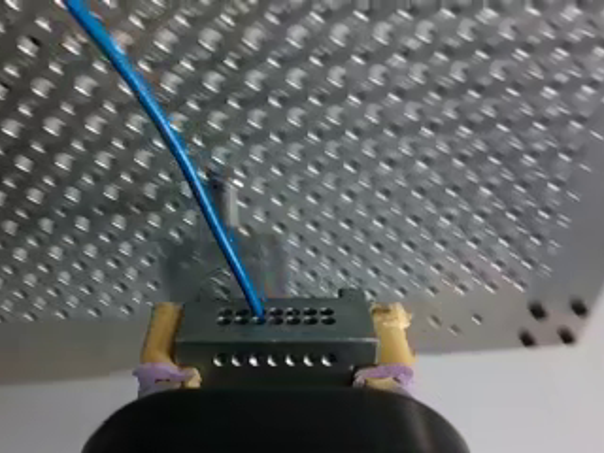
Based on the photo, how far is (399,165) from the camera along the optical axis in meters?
0.320

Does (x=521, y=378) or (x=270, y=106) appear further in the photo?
(x=521, y=378)

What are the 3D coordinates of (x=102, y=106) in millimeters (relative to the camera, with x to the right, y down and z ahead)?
(-97, -58, 274)

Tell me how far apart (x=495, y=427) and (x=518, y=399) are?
3.7 cm

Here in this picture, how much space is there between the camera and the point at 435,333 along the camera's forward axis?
415 millimetres

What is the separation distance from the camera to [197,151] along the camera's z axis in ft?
0.975

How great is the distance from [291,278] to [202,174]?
0.305 feet

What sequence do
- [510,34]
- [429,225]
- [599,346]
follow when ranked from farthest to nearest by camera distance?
[599,346] → [429,225] → [510,34]

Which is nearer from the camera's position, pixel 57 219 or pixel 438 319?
pixel 57 219

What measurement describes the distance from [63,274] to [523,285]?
0.301 metres

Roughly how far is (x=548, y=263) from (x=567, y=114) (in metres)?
0.112

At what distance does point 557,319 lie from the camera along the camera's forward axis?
0.421m

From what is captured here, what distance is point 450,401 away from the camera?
464 millimetres

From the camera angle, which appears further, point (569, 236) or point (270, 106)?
point (569, 236)

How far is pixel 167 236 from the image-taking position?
329 mm

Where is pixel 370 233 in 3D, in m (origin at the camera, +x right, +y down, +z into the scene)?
(0.042, 0.004, 0.348)

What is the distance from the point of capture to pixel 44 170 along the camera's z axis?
0.290 meters

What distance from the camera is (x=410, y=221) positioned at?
0.347 metres

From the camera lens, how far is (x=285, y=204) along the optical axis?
325 millimetres

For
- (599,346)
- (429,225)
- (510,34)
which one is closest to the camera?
(510,34)

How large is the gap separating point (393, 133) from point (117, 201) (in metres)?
0.154

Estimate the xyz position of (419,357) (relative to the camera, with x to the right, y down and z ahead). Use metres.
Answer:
(0.089, 0.099, 0.432)

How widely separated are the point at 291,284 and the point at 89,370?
158mm
